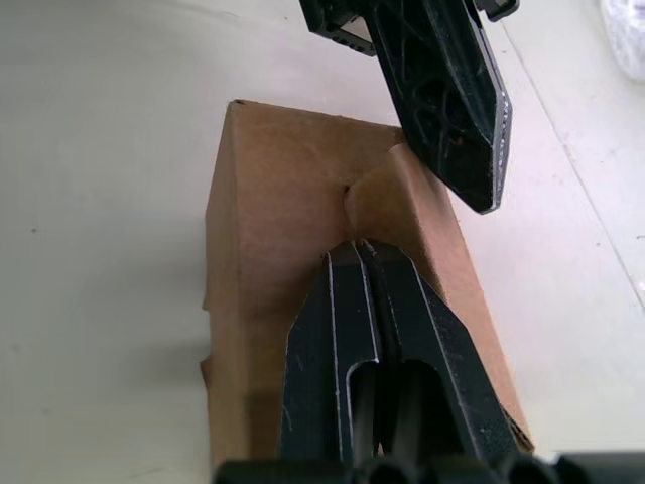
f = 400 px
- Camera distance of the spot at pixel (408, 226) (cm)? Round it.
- 10 cm
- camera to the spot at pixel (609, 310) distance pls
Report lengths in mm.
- 237 mm
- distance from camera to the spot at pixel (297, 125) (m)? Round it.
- 0.11 m
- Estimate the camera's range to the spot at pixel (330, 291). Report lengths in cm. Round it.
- 7 cm
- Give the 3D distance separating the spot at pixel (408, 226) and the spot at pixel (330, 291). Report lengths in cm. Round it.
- 4 cm
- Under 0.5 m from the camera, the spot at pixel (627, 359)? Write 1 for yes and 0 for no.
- 1
